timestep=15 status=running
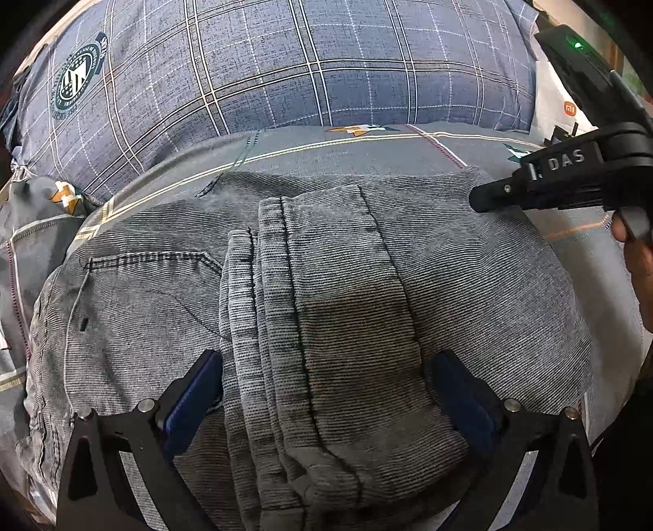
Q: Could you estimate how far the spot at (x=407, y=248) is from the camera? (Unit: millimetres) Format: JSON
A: {"estimate_mm": 117}
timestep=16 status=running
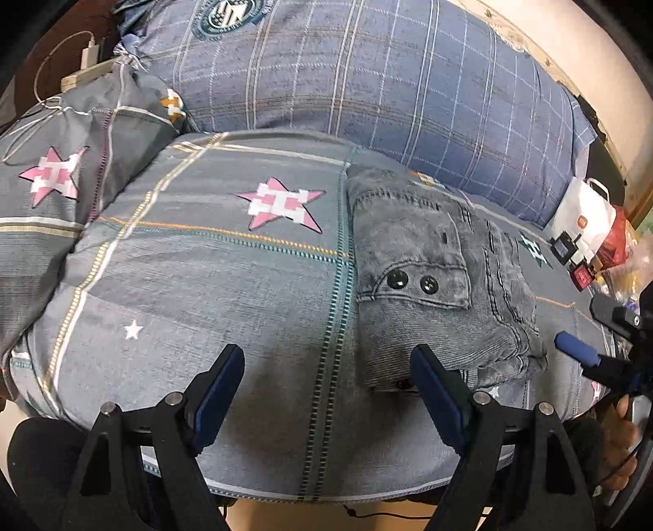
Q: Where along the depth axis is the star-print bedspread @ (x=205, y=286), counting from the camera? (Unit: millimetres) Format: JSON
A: {"estimate_mm": 177}
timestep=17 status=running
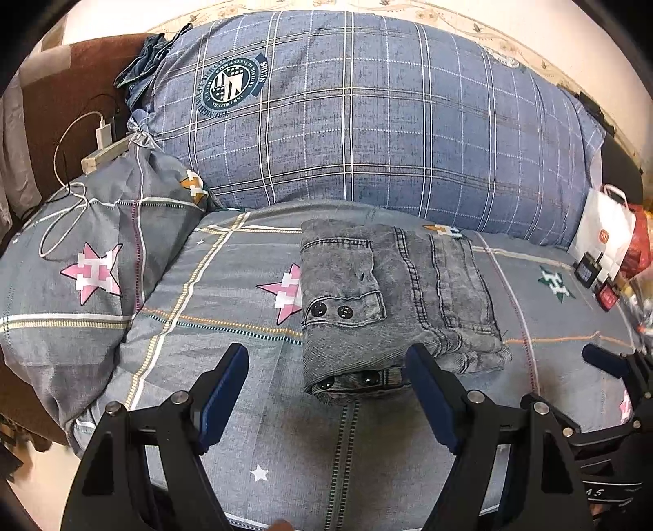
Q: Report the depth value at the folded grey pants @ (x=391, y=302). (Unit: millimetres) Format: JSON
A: {"estimate_mm": 221}
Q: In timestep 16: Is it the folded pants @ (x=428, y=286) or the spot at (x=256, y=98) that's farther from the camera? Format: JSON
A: {"estimate": "spot at (x=256, y=98)"}
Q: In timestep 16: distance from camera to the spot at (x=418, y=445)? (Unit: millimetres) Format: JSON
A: {"estimate_mm": 151}
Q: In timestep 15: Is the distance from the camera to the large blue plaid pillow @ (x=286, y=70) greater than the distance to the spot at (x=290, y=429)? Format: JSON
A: {"estimate": true}
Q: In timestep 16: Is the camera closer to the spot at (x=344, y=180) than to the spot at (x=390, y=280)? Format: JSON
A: {"estimate": false}
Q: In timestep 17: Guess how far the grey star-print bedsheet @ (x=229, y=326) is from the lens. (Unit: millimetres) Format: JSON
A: {"estimate_mm": 257}
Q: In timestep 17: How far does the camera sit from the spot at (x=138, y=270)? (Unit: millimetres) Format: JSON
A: {"estimate_mm": 269}
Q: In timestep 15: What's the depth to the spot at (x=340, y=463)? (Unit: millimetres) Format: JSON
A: {"estimate_mm": 67}
